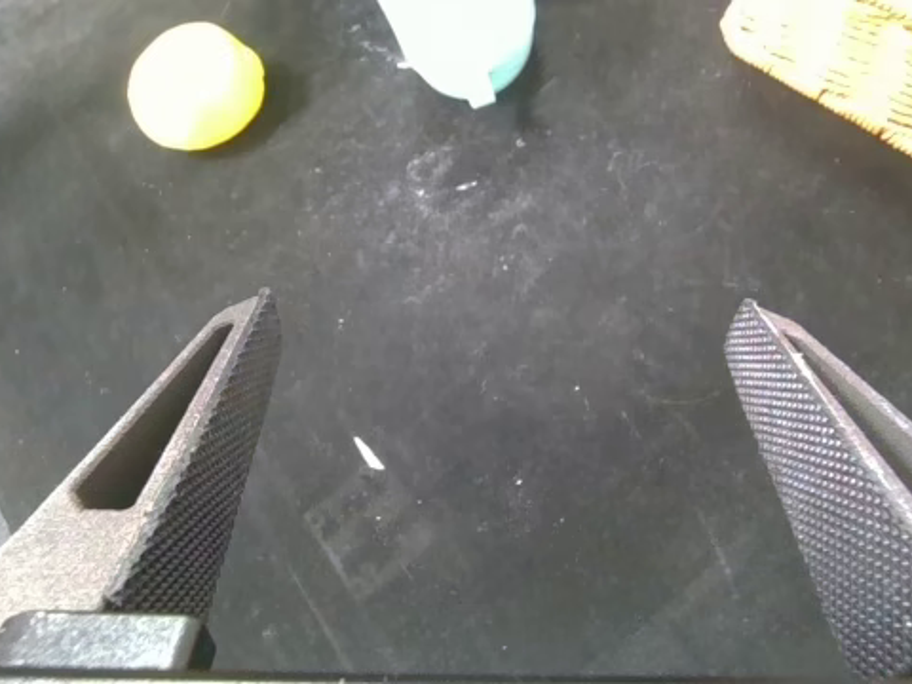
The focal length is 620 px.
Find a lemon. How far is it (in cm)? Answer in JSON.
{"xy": [198, 73], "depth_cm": 35.9}
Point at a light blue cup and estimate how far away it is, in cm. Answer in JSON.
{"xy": [464, 37], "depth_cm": 31.0}
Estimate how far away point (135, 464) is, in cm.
9.4
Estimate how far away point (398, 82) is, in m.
0.369
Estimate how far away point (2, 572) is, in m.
0.075
